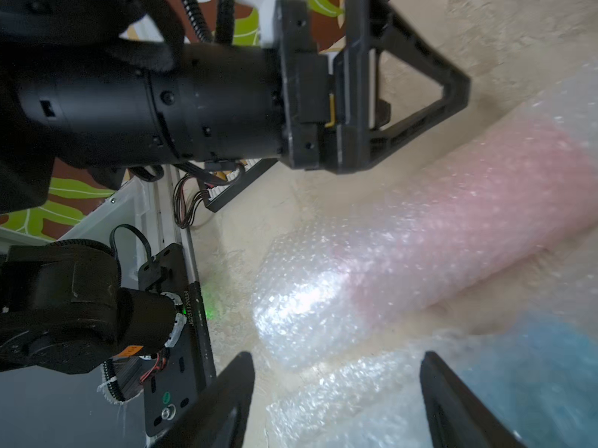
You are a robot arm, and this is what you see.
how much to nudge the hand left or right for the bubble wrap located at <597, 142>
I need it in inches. It comes to 5.9 in to the right.
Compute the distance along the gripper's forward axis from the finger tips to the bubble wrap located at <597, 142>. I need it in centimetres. Approximately 8.8 cm.
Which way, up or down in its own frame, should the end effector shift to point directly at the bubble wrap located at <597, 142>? It's up in the gripper's frame.
